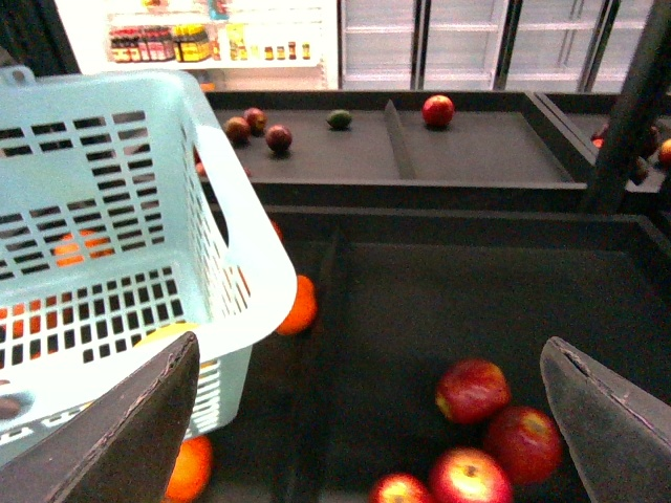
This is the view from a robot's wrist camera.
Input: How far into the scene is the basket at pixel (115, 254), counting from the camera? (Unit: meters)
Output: 0.433 m
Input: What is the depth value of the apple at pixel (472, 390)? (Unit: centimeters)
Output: 48.9 cm
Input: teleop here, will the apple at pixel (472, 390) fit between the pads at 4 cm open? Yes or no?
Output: no
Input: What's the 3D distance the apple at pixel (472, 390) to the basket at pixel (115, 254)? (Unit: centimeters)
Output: 42.5 cm
